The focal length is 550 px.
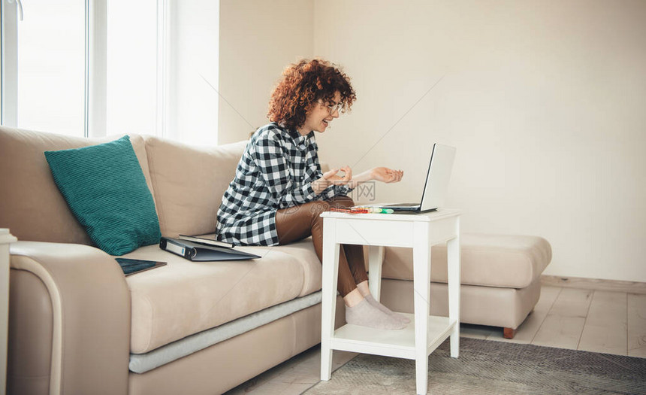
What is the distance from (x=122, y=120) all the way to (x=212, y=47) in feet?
2.20

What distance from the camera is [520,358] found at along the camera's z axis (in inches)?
84.1

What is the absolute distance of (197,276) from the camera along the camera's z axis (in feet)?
5.00

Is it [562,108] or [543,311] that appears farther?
[562,108]

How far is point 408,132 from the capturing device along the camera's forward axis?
13.6 feet

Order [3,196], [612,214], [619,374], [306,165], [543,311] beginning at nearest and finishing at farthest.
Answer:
[3,196], [619,374], [306,165], [543,311], [612,214]

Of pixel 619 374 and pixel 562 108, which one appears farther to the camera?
pixel 562 108

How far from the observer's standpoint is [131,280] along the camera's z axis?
1366 mm

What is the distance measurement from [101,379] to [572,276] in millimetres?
3317

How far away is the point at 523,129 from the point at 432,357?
2.18 m

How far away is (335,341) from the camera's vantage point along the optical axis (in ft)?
6.14

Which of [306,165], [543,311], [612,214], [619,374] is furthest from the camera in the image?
[612,214]

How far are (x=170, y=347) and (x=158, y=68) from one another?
2221 mm

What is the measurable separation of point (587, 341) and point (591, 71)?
6.56ft

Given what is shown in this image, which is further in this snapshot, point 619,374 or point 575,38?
point 575,38

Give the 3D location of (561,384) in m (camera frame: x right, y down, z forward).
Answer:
(0.79, 0.62, 1.83)

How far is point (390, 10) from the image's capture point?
4199mm

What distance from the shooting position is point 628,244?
141 inches

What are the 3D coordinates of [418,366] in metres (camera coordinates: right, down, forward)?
(0.30, 0.54, 1.75)

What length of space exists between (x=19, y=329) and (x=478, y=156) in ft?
10.9

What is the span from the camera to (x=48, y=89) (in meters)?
2.48

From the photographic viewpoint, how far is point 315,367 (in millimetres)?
2047

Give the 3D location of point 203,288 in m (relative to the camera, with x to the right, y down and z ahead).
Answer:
(-0.32, 0.25, 1.51)
